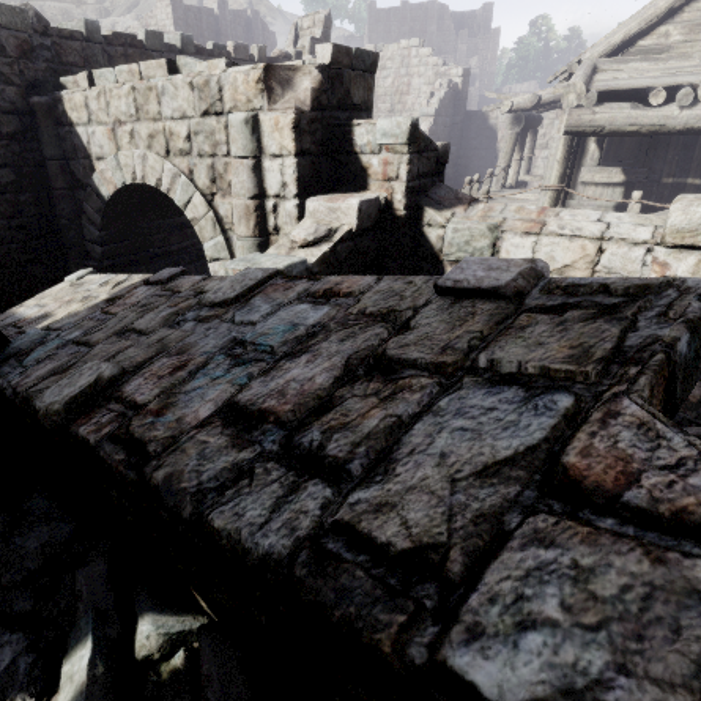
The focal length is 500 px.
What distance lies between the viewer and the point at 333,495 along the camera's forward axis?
3.64 feet

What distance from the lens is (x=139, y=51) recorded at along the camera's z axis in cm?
1038

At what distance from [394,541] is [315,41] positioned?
690 inches

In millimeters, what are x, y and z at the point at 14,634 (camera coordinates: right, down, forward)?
(-1547, 1308, 2071)

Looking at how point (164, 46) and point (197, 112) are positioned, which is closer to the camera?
point (197, 112)

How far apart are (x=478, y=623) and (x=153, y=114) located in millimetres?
8263

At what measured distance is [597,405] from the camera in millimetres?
1136

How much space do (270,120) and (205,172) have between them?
1.36 metres

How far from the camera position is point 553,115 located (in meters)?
28.9

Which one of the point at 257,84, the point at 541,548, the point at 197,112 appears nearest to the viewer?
the point at 541,548

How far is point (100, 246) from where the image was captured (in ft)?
29.4

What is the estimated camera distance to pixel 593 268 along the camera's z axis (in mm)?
6309

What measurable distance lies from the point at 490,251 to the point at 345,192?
6.75 feet

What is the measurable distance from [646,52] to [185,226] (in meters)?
10.7

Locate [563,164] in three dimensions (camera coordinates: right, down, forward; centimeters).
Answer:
(427, -375, 1125)

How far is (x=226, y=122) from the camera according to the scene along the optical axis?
6813mm

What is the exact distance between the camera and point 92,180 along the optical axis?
8.43 metres

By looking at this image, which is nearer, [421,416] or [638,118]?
[421,416]

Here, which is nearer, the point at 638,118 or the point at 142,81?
the point at 142,81

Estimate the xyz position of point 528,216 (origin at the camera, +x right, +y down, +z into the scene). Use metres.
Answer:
(2.21, -1.66, 6.85)

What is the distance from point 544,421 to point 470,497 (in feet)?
0.86

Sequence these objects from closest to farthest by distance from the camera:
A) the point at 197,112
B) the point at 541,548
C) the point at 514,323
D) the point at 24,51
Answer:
the point at 541,548 → the point at 514,323 → the point at 197,112 → the point at 24,51

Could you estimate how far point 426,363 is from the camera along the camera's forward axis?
148 centimetres
